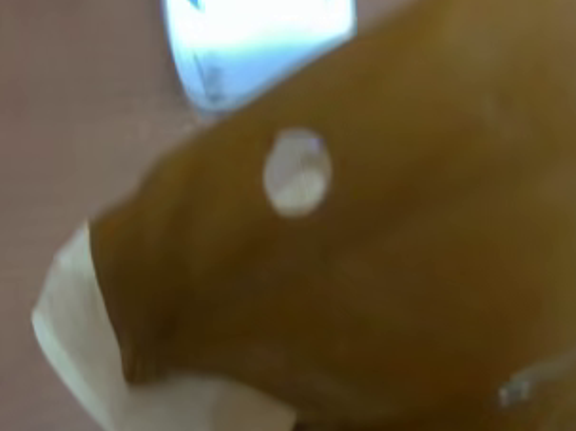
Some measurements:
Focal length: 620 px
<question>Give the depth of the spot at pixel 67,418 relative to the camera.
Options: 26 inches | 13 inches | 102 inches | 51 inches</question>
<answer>13 inches</answer>
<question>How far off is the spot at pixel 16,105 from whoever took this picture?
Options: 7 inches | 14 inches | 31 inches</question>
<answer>14 inches</answer>
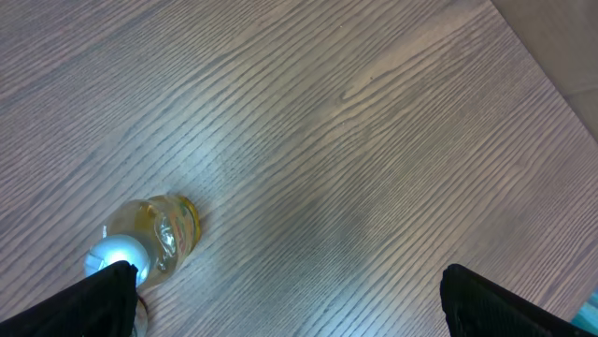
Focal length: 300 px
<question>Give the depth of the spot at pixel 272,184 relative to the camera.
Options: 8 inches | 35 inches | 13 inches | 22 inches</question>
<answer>13 inches</answer>
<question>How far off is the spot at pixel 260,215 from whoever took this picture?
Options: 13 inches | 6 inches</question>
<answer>13 inches</answer>
